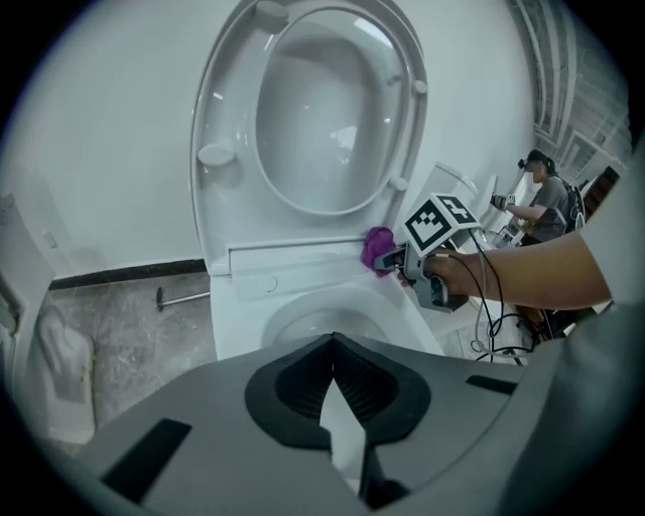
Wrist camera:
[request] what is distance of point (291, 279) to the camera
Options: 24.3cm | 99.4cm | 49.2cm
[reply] 24.3cm
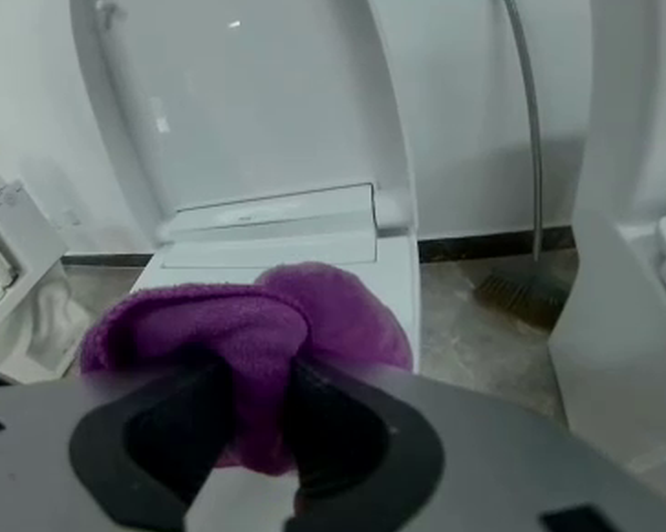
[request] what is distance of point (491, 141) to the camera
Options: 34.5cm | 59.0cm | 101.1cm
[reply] 59.0cm
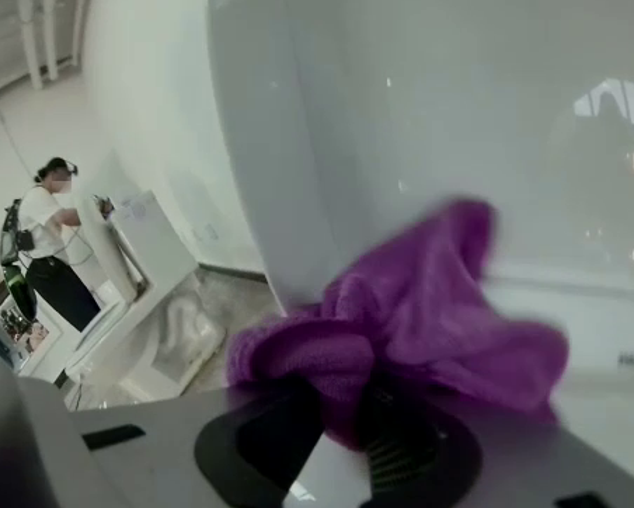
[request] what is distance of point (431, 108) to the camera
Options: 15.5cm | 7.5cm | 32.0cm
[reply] 7.5cm
